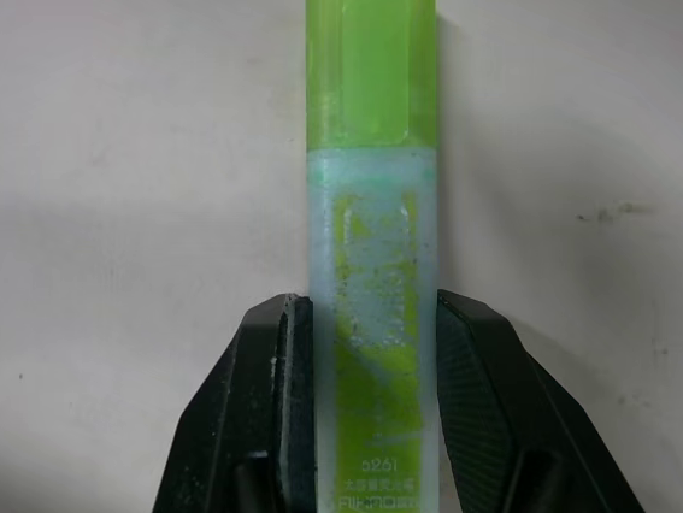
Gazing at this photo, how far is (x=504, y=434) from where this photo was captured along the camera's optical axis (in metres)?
0.06

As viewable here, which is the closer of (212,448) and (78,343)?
(212,448)

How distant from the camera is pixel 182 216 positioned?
11.1cm

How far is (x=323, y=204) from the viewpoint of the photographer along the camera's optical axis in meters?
0.09

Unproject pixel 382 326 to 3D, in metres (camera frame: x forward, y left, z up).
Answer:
(0.087, -0.007, -0.013)

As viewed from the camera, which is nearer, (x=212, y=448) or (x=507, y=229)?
(x=212, y=448)

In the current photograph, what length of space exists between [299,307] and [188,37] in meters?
0.07

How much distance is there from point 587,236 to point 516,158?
0.076 feet

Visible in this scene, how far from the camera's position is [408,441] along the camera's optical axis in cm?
8.8

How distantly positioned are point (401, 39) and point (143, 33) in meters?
0.06

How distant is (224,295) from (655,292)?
9.6cm

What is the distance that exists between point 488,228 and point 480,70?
34mm

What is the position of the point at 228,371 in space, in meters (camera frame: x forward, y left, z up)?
(0.068, 0.016, -0.017)

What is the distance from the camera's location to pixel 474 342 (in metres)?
0.07

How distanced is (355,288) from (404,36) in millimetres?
46

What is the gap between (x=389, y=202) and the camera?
0.09 metres

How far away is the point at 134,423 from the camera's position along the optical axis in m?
0.12

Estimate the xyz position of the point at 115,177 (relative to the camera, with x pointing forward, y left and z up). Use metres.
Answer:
(0.112, 0.055, 0.019)

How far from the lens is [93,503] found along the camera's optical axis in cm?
11.6

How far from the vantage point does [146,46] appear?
0.362 ft
